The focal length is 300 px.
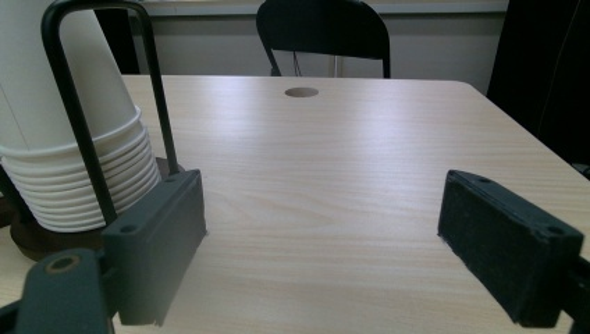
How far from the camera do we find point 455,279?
15.8 cm

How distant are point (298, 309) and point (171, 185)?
0.093m

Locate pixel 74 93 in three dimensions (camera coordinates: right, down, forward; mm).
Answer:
(-100, -34, 137)

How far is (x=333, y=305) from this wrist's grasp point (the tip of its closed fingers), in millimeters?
69

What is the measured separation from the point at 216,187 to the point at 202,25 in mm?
1536

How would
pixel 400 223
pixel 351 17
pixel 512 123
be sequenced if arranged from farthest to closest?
pixel 351 17 > pixel 512 123 > pixel 400 223

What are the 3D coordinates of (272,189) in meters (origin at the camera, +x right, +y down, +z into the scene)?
(-0.017, 0.017, 0.230)

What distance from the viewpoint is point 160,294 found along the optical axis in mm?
72

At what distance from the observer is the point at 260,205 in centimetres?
21.5

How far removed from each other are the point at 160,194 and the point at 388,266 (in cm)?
13.1

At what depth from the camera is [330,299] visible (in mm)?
149

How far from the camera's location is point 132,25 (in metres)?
1.461

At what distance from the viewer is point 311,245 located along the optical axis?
0.181m

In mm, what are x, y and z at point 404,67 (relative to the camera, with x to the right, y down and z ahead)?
(539, -488, 1468)

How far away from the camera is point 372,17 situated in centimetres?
78.3

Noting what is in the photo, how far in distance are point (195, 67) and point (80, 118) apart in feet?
5.368

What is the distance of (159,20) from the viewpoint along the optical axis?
5.125ft

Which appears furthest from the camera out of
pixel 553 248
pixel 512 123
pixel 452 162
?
pixel 512 123

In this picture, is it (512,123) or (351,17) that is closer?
(512,123)

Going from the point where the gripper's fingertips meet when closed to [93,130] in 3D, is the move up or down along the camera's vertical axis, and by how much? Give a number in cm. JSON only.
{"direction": "up", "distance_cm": 2.8}

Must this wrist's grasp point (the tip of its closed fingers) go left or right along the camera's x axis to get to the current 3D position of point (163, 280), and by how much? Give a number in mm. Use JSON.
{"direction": "left", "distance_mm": 41}

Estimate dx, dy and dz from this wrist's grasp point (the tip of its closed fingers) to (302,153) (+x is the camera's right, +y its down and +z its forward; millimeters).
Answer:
(-1, -21, 166)

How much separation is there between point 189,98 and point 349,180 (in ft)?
0.945

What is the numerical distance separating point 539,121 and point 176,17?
5.557 ft

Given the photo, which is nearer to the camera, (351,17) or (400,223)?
(400,223)

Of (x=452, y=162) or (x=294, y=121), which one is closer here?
(x=452, y=162)

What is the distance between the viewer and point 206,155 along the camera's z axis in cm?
28.0
